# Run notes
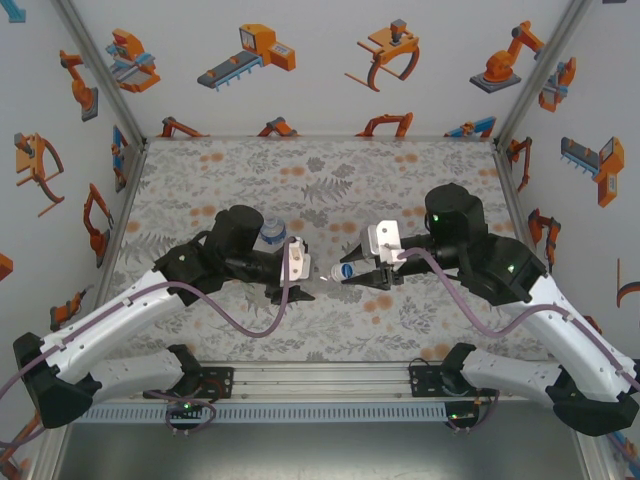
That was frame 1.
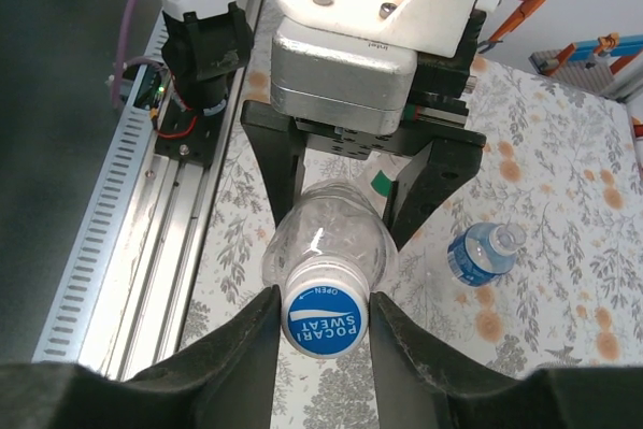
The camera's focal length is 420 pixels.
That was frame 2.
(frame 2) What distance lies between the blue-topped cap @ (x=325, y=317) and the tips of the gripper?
It's 1.1 centimetres.

